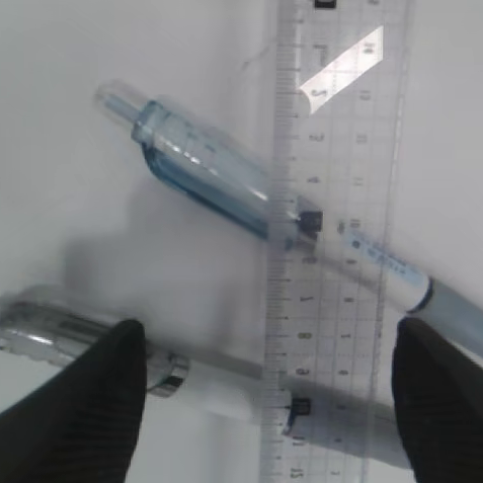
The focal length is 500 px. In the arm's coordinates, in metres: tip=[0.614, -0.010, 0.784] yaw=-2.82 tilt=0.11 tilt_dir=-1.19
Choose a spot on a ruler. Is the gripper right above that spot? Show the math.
Ruler: pixel (339, 45)
Spot straight below the gripper: (269, 329)
Gap right in the picture ≈ 0.015 m
Gap up in the picture ≈ 0.072 m
Picture right, in the arm's axes = (cos(yaw), sin(yaw)) = (cos(-2.82), sin(-2.82)) = (-0.949, -0.316)
Picture up, in the arm's axes = (-sin(yaw), cos(yaw)) = (0.316, -0.949)
Move = gap right · picture right + gap up · picture up = 0.015 · (-0.949, -0.316) + 0.072 · (0.316, -0.949) = (0.009, -0.073) m
Goal = tip + move = (0.614, -0.010) + (0.009, -0.073) = (0.623, -0.083) m
Distance to move = √(0.009² + (-0.073)²) = 0.074 m
Lined up (within 0.02 m)? 0.074 ≥ 0.02, so no
